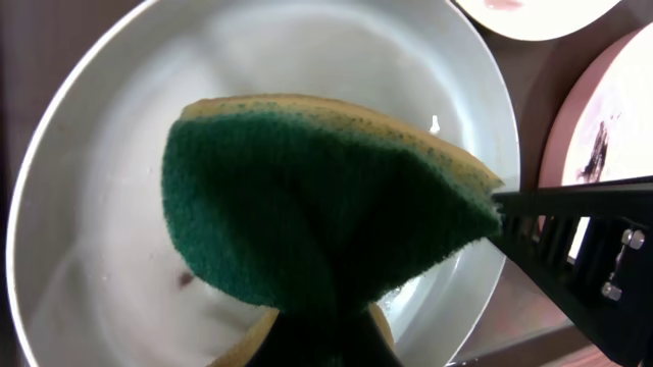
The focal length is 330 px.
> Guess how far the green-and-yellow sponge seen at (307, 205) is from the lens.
~8cm.
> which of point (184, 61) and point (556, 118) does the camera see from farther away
Point (556, 118).
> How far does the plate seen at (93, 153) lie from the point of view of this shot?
~9cm.
